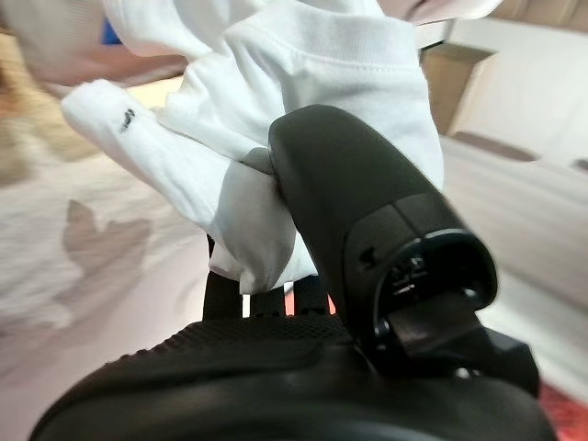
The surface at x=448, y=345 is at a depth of 0.048 meters.
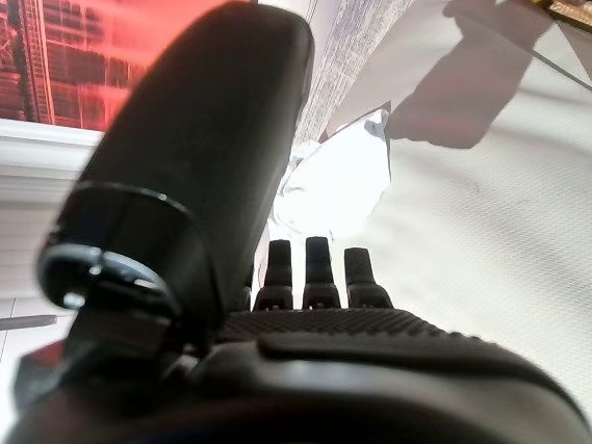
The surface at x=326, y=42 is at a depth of 1.345 meters.
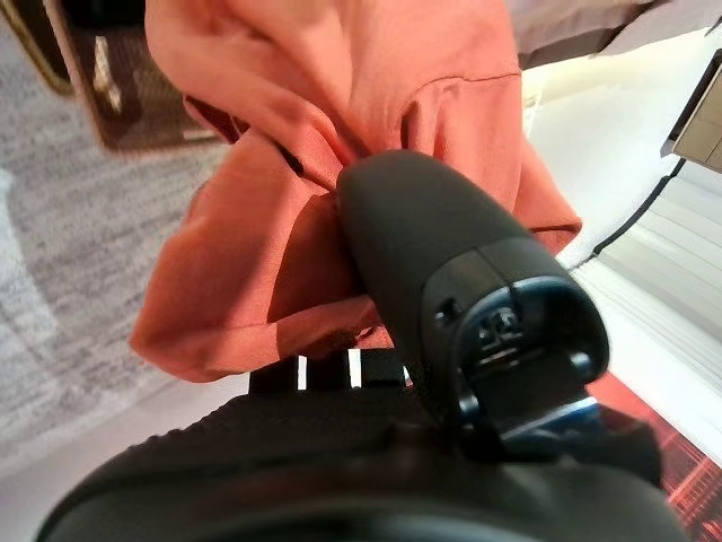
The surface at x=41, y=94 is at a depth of 0.524 meters.
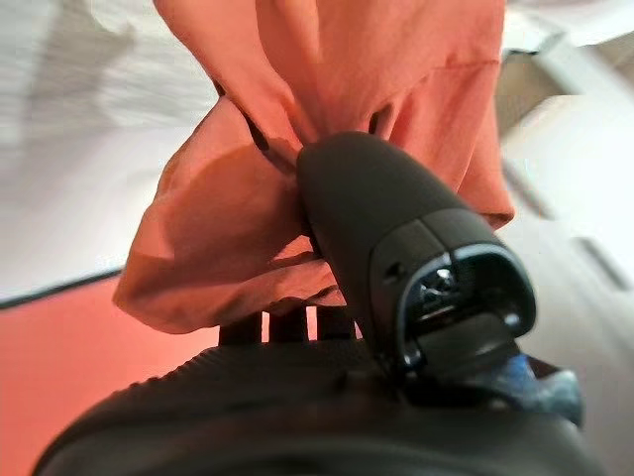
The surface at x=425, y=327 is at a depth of 0.054 meters.
